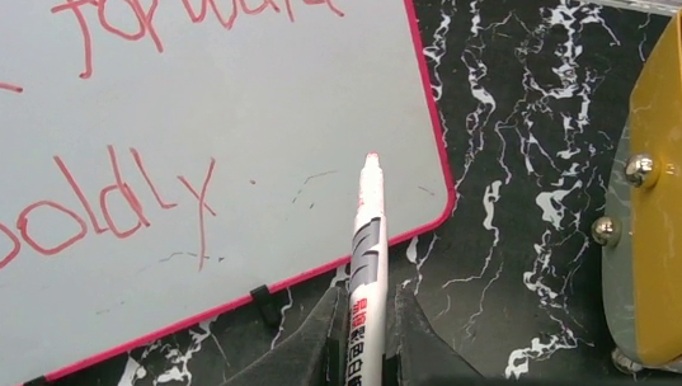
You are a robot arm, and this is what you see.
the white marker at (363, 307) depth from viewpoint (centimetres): 13.2
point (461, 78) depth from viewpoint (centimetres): 56.4
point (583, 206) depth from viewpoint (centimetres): 46.7
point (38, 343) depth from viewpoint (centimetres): 38.2
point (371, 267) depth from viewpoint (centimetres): 14.4
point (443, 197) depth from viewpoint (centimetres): 43.4
